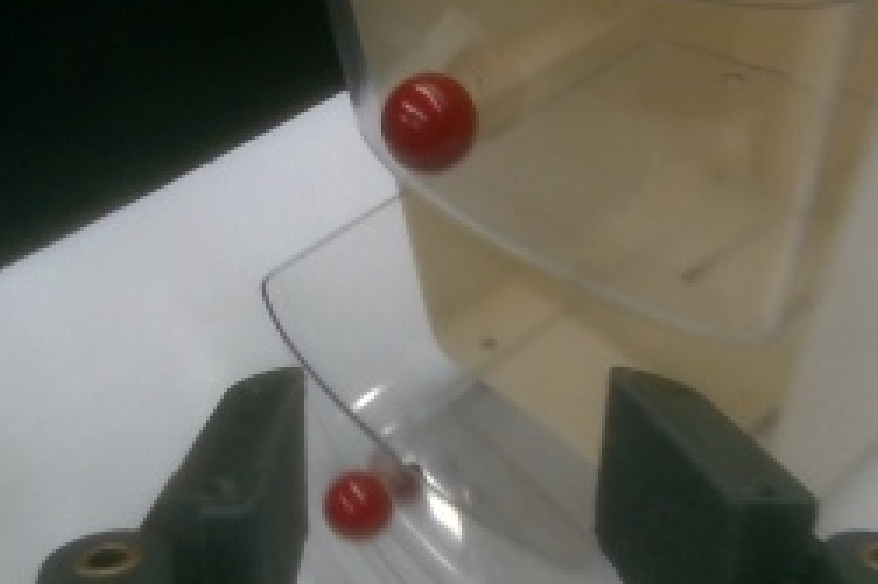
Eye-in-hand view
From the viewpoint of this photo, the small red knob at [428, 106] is 12.9 centimeters away.
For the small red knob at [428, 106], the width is 1.6 centimeters.
